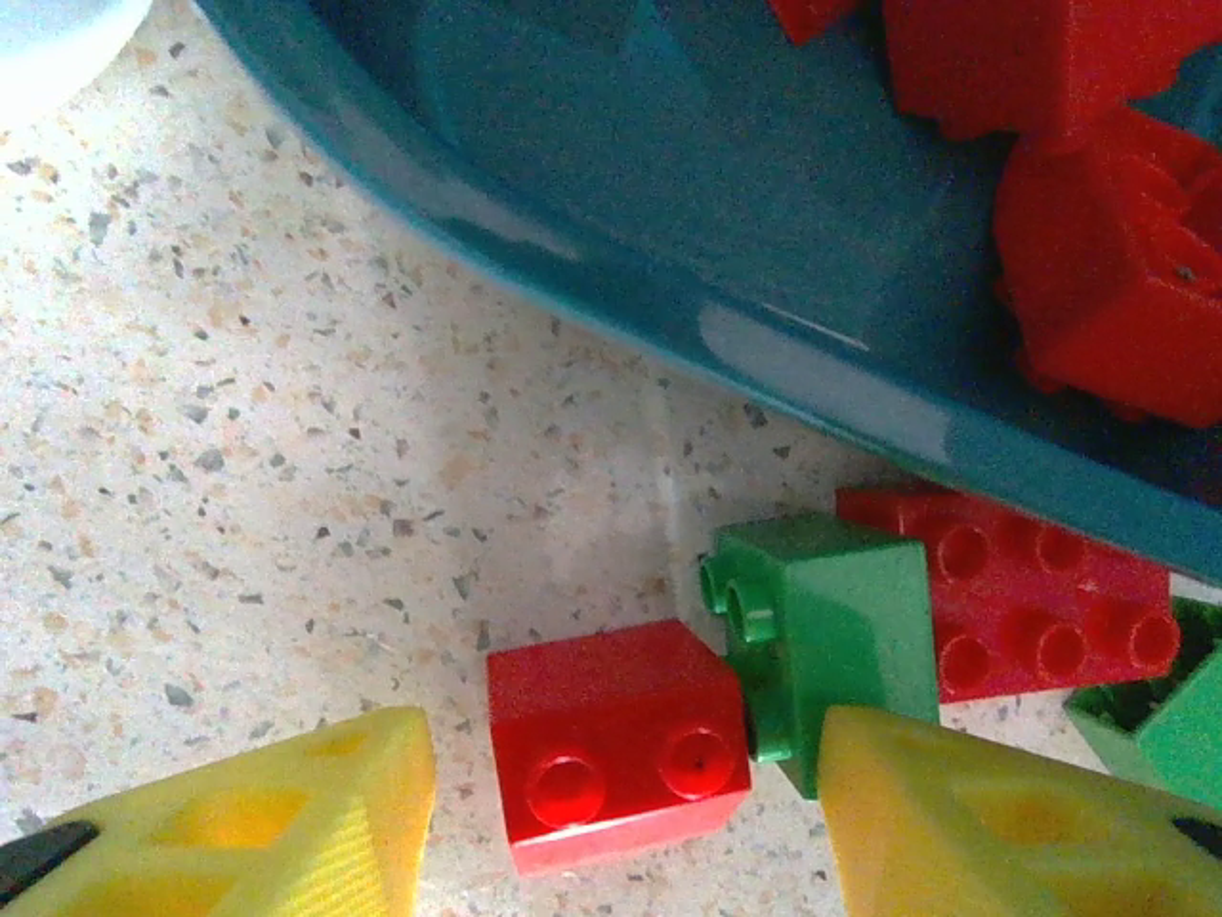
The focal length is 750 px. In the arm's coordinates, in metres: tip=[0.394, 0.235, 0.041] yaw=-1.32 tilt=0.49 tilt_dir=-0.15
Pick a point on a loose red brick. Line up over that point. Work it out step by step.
Loose red brick: pixel (611, 763)
Spot straight below the gripper: (624, 743)
Gap right in the picture ~ -0.002 m
Gap up in the picture ~ -0.001 m
Picture right, in the arm's axes = (cos(yaw), sin(yaw)) = (cos(-1.32), sin(-1.32)) = (0.248, -0.969)
Picture up, in the arm's axes = (-sin(yaw), cos(yaw)) = (0.969, 0.248)
Move = gap right * picture right + gap up * picture up = -0.002 * (0.248, -0.969) + (-0.001) * (0.969, 0.248) = (-0.001, 0.002) m
Target = tip + move = (0.394, 0.235) + (-0.001, 0.002) = (0.393, 0.237) m
Length of the move = sqrt((-0.001)**2 + 0.002**2) = 0.002 m
Lined up before moving (within 0.02 m)? 0.002 < 0.02, so yes
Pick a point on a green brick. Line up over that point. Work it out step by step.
Green brick: pixel (831, 642)
Spot straight below the gripper: (624, 743)
Gap right in the picture ~ 0.026 m
Gap up in the picture ~ 0.012 m
Picture right, in the arm's axes = (cos(yaw), sin(yaw)) = (cos(-1.32), sin(-1.32)) = (0.248, -0.969)
Picture up, in the arm's axes = (-sin(yaw), cos(yaw)) = (0.969, 0.248)
Move = gap right * picture right + gap up * picture up = 0.026 * (0.248, -0.969) + 0.012 * (0.969, 0.248) = (0.018, -0.022) m
Target = tip + move = (0.394, 0.235) + (0.018, -0.022) = (0.412, 0.213) m
Length of the move = sqrt(0.018**2 + (-0.022)**2) = 0.028 m
Lined up before moving (within 0.02 m)? 0.028 >= 0.02, so no
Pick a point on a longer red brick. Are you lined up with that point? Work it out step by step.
Longer red brick: pixel (1012, 593)
Spot straight below the gripper: (624, 743)
Gap right in the picture ~ 0.060 m
Gap up in the picture ~ 0.014 m
Picture right, in the arm's axes = (cos(yaw), sin(yaw)) = (cos(-1.32), sin(-1.32)) = (0.248, -0.969)
Picture up, in the arm's axes = (-sin(yaw), cos(yaw)) = (0.969, 0.248)
Move = gap right * picture right + gap up * picture up = 0.060 * (0.248, -0.969) + 0.014 * (0.969, 0.248) = (0.028, -0.055) m
Target = tip + move = (0.394, 0.235) + (0.028, -0.055) = (0.422, 0.180) m
Length of the move = sqrt(0.028**2 + (-0.055)**2) = 0.062 m
Lined up (within 0.02 m)? 0.062 >= 0.02, so no
